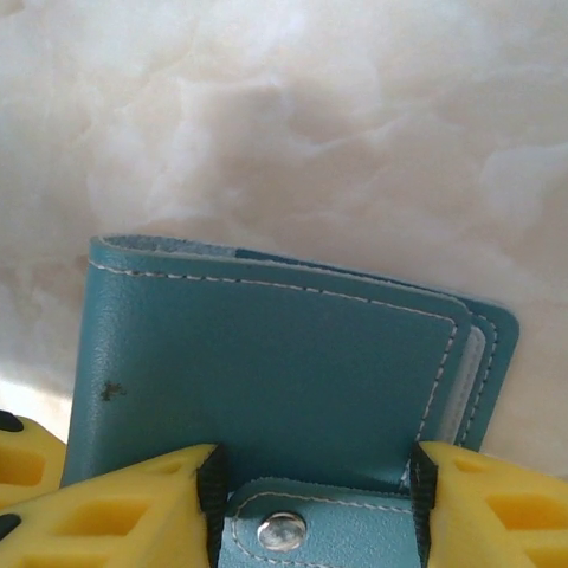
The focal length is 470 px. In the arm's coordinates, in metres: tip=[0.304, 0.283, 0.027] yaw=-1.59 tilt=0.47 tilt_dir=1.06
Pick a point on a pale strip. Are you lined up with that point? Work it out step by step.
Pale strip: pixel (472, 368)
Where the gripper would land: (319, 465)
Gap right in the image ≈ 0.027 m
Gap up in the image ≈ 0.021 m
Image right, in the arm's axes = (cos(yaw), sin(yaw)) = (cos(-1.59), sin(-1.59)) = (-0.019, -1.000)
Image up, in the arm's axes = (-sin(yaw), cos(yaw)) = (1.000, -0.019)
Move = gap right * image right + gap up * image up = 0.027 * (-0.019, -1.000) + 0.021 * (1.000, -0.019) = (0.020, -0.027) m
Target = tip + move = (0.304, 0.283) + (0.020, -0.027) = (0.324, 0.256) m
Distance to move = sqrt(0.020^2 + (-0.027)^2) = 0.034 m
Lined up (within 0.02 m)? 0.034 >= 0.02, so no
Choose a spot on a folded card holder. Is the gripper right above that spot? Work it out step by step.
Folded card holder: pixel (270, 368)
Where the gripper would land: (319, 465)
Gap right in the image ≈ -0.006 m
Gap up in the image ≈ 0.023 m
Image right, in the arm's axes = (cos(yaw), sin(yaw)) = (cos(-1.59), sin(-1.59)) = (-0.019, -1.000)
Image up, in the arm's axes = (-sin(yaw), cos(yaw)) = (1.000, -0.019)
Move = gap right * image right + gap up * image up = -0.006 * (-0.019, -1.000) + 0.023 * (1.000, -0.019) = (0.023, 0.006) m
Target = tip + move = (0.304, 0.283) + (0.023, 0.006) = (0.327, 0.289) m
Distance to move = sqrt(0.023^2 + 0.006^2) = 0.024 m
Lined up (within 0.02 m)? 0.024 >= 0.02, so no
